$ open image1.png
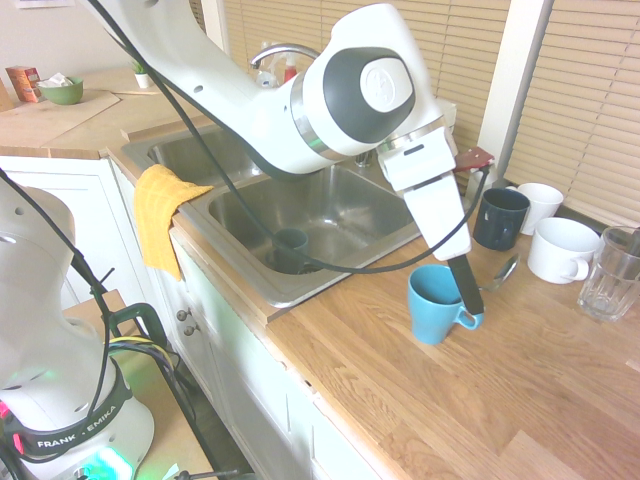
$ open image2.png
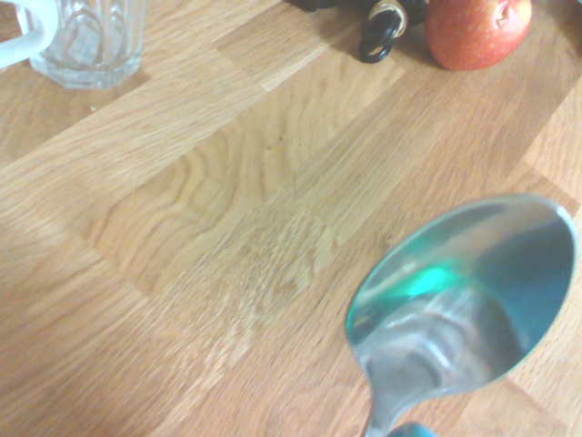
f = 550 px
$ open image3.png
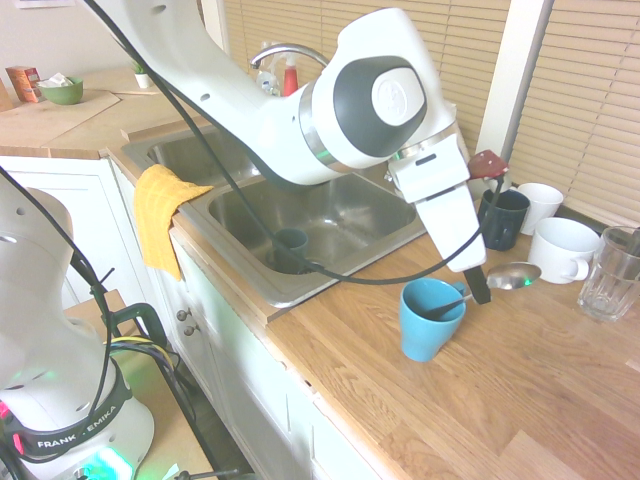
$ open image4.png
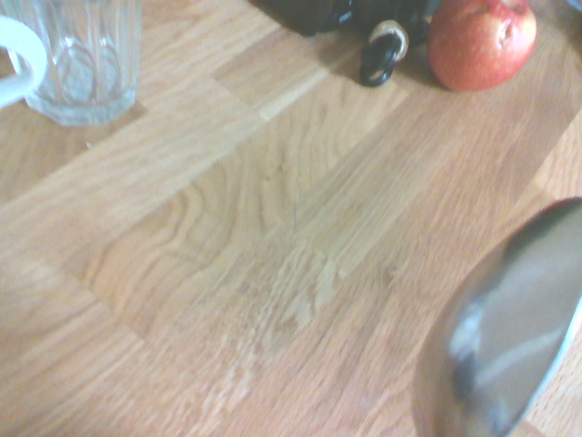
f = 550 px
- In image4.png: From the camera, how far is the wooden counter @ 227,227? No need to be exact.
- Roughly 11 inches from the viewpoint.
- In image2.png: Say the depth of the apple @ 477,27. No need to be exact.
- Around 14 inches.
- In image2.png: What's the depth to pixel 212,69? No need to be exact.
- Close to 13 inches.
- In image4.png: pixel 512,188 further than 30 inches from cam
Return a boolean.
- false
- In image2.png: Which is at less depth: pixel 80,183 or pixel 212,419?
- pixel 212,419
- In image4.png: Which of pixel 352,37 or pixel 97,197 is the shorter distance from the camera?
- Pixel 97,197 is nearer.
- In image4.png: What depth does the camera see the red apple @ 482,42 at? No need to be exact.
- Estimated at 14 inches.
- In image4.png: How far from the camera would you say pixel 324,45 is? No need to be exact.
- Depth: 15 inches.
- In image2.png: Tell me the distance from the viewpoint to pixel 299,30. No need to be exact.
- That's 15 inches.
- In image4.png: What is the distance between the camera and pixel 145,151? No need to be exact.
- The camera is 12 inches from pixel 145,151.
